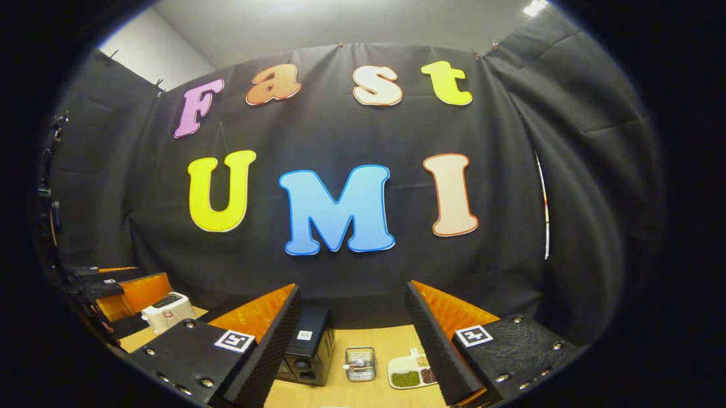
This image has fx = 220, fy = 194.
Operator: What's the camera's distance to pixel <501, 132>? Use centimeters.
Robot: The depth is 64.9cm.
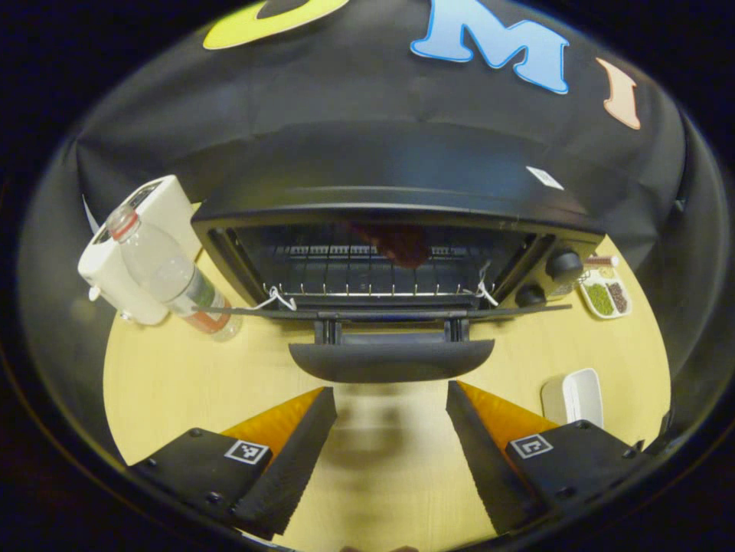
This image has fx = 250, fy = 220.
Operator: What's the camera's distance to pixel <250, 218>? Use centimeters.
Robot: The depth is 12.4cm.
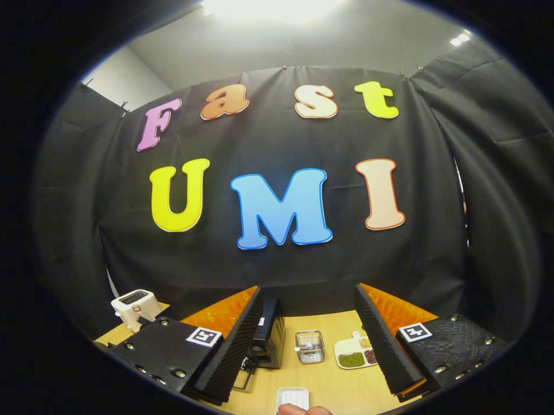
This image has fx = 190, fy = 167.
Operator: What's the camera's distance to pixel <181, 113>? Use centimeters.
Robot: The depth is 73.4cm.
